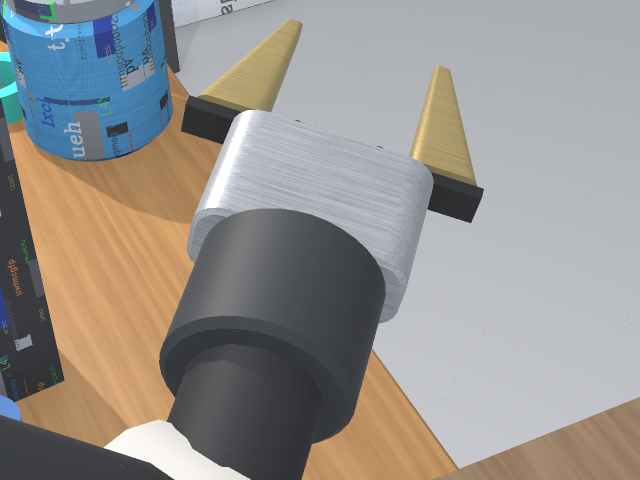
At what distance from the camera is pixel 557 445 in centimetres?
28.8

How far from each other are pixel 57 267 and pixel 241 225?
0.25m

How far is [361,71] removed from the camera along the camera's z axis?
239.1 cm

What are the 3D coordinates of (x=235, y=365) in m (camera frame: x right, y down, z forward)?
(-0.028, 0.042, 0.498)

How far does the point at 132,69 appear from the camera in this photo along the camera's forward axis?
0.80m

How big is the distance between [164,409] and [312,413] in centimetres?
19.0

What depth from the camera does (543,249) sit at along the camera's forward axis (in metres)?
2.04

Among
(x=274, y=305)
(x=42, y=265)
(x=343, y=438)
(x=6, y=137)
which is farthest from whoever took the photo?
(x=42, y=265)

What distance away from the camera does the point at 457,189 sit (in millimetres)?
593

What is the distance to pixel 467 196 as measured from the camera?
59.3 cm

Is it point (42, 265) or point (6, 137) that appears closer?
point (6, 137)

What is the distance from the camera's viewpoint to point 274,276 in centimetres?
51.0

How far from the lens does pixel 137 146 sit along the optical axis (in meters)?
0.83

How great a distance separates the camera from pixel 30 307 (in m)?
0.66

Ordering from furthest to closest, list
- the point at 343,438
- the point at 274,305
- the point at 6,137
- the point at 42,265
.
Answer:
the point at 42,265, the point at 343,438, the point at 6,137, the point at 274,305

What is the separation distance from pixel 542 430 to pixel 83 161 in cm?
106.7

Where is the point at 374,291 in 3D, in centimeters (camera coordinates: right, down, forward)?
(2.0, 1.9, 53.6)

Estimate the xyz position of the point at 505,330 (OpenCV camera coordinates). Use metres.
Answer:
(0.239, 0.116, 1.917)

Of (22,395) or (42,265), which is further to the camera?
(42,265)

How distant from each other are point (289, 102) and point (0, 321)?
170.0 cm

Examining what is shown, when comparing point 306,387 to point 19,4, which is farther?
point 19,4

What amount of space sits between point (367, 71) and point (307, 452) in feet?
6.31

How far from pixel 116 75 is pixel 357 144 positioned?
0.25 m
